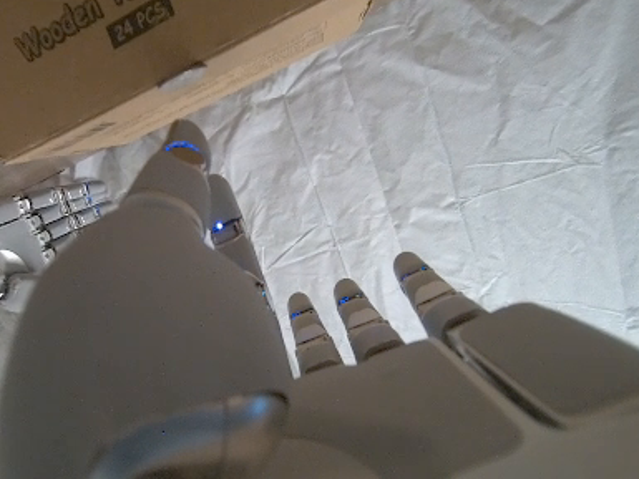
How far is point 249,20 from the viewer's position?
0.158 metres

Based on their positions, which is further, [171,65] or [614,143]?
[614,143]

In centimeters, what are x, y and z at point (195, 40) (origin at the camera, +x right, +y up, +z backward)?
(-5.4, 7.8, -15.9)

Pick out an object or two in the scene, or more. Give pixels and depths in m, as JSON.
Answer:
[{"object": "white backdrop cloth", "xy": [545, 128], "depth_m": 0.688}]

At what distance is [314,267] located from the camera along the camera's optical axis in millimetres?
818

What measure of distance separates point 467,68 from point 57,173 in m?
0.833

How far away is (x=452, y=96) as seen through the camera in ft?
2.276

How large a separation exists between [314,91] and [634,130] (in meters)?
0.486

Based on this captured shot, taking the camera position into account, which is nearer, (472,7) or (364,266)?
(472,7)

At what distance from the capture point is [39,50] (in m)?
0.156

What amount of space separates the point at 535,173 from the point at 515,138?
6.5 centimetres

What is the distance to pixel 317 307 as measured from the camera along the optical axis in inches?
33.35

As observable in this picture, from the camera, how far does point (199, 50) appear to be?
16.0 centimetres

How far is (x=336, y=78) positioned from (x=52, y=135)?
601 millimetres

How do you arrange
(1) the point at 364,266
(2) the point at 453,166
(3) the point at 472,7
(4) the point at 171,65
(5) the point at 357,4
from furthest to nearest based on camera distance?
1. (1) the point at 364,266
2. (2) the point at 453,166
3. (3) the point at 472,7
4. (5) the point at 357,4
5. (4) the point at 171,65

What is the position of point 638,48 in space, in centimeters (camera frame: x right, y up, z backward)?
(43.2, 23.9, -64.2)

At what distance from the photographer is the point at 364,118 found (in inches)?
28.32

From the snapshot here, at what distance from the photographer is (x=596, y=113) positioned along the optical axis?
0.671 metres
